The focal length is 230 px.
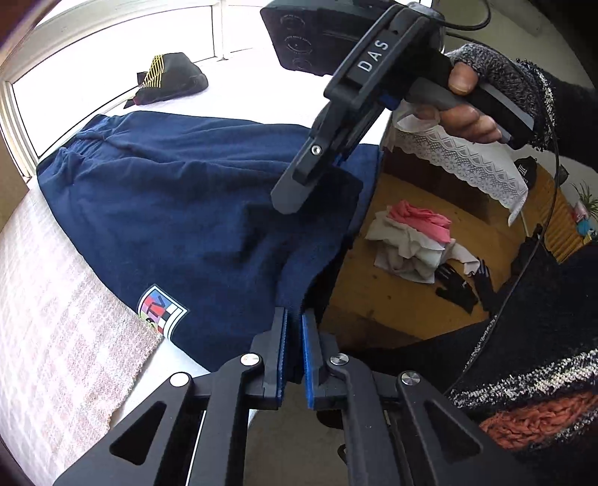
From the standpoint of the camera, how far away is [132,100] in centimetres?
37.6

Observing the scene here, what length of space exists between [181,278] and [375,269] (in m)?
0.562

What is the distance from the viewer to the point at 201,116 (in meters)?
0.290

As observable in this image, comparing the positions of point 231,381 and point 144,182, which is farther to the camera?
point 144,182

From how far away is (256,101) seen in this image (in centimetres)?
32.3

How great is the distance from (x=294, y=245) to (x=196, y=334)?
7.6 centimetres

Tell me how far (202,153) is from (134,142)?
125 millimetres

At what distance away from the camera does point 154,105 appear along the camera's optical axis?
0.354 metres

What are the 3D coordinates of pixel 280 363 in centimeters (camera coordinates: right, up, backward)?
(-0.5, -3.8, -7.2)

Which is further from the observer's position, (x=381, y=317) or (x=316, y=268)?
(x=381, y=317)

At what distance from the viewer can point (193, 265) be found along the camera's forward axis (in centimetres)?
13.5

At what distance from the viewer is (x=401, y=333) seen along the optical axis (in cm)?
51.7

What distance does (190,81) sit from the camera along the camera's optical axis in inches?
14.35

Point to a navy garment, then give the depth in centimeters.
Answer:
(187, 209), 15.8 centimeters

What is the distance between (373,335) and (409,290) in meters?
0.161

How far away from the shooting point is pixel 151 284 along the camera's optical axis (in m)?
0.126

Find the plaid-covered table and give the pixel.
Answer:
(45, 318)

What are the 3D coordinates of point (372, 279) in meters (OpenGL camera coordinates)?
(0.206, -0.074, -0.593)

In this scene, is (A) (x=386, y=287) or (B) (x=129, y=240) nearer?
(B) (x=129, y=240)
